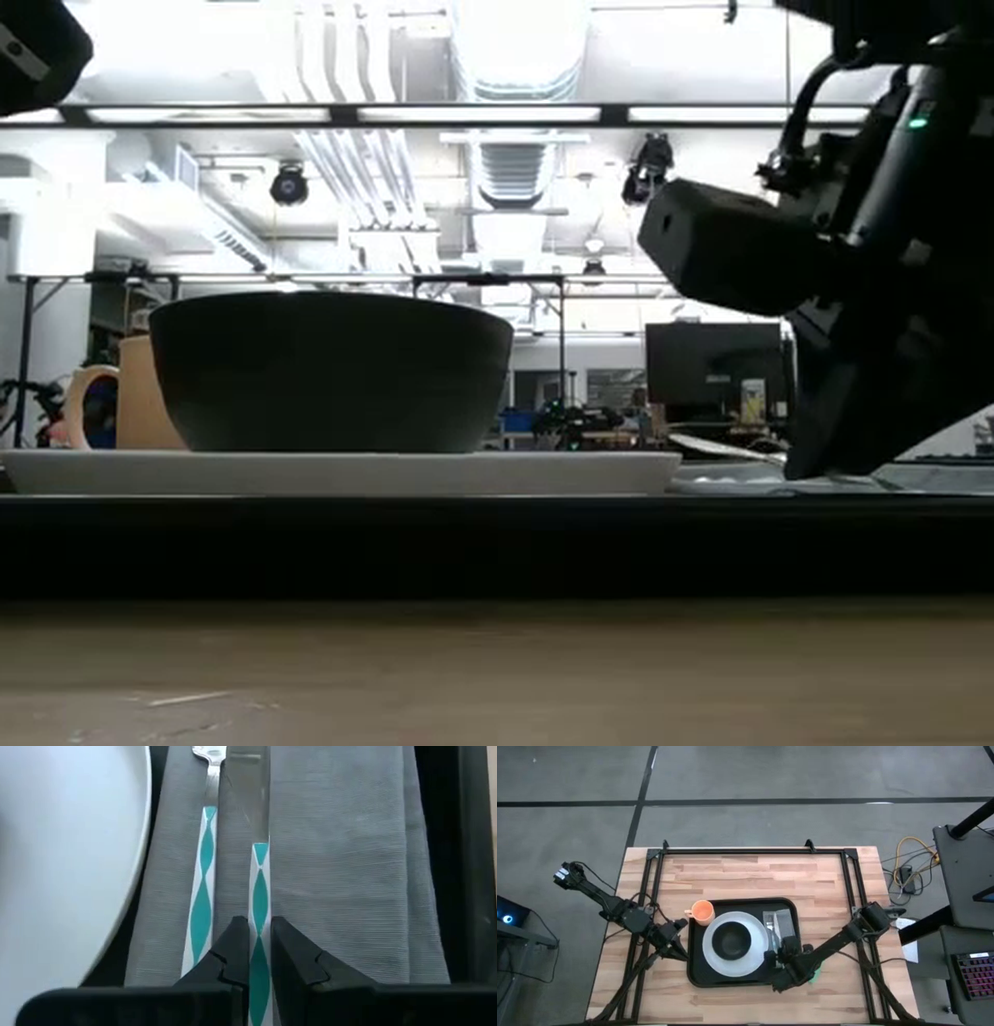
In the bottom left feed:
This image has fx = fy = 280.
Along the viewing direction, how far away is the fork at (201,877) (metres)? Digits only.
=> 0.116
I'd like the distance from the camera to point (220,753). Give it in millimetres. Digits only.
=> 134
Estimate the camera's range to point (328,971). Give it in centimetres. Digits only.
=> 6.5
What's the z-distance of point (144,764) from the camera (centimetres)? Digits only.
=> 13.8
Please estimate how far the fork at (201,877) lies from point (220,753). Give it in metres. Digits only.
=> 0.064
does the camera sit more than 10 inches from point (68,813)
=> no
